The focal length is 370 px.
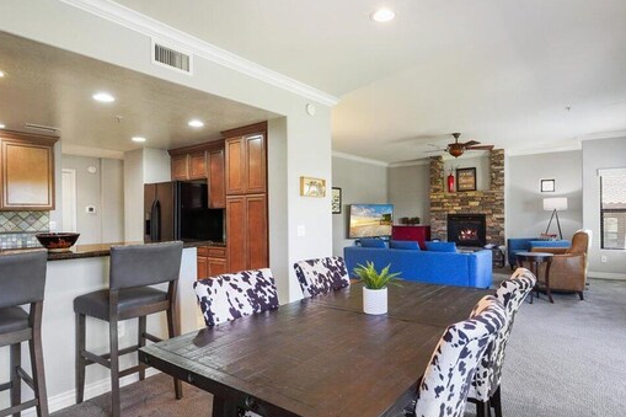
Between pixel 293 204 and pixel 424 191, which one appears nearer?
pixel 293 204

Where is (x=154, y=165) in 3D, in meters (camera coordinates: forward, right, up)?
(5.72, -2.37, 0.64)

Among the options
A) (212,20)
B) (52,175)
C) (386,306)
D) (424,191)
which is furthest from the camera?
(424,191)

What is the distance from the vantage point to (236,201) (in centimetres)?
434

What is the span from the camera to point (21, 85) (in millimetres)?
2967

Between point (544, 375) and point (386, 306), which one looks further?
point (544, 375)

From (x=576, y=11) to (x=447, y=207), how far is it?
22.8 ft

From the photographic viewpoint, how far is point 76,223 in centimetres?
729

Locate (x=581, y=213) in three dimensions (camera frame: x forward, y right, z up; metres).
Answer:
(7.36, 5.66, -0.11)

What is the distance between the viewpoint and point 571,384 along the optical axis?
260 cm

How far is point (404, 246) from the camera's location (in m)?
5.81

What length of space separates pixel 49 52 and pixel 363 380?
257 centimetres

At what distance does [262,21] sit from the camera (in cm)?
261

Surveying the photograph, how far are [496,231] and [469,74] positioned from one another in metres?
5.65

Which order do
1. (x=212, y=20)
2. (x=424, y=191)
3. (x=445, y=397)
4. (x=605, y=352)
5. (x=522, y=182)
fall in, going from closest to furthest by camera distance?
(x=445, y=397) < (x=212, y=20) < (x=605, y=352) < (x=522, y=182) < (x=424, y=191)

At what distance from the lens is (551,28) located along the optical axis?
2.75 m

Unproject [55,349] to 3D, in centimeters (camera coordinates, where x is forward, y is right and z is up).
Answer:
(258, -172, -96)

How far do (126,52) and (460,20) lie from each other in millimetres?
2314

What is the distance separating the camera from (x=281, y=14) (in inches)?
98.8

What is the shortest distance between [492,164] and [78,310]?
27.5 feet

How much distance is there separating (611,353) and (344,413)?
3.49m

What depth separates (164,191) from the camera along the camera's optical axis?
5.21 meters

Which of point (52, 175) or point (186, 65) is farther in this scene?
point (52, 175)
